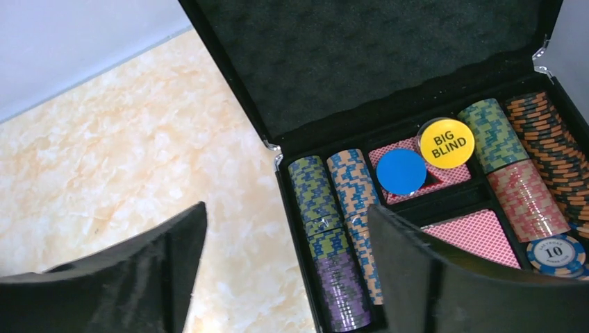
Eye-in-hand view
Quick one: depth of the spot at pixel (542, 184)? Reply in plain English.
Measured from the camera, the spot at pixel (542, 184) is 26.7 cm away.
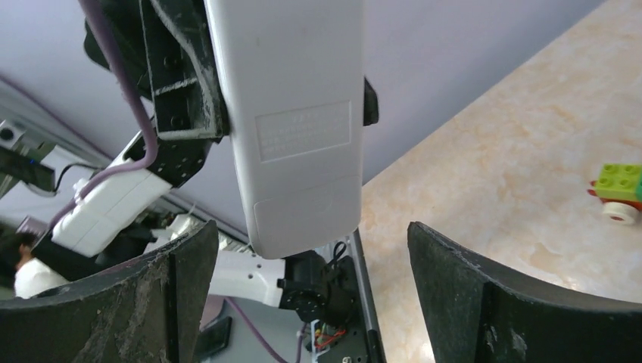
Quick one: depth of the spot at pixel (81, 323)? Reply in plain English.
Measured from the camera, the spot at pixel (81, 323) is 6.2 cm away.
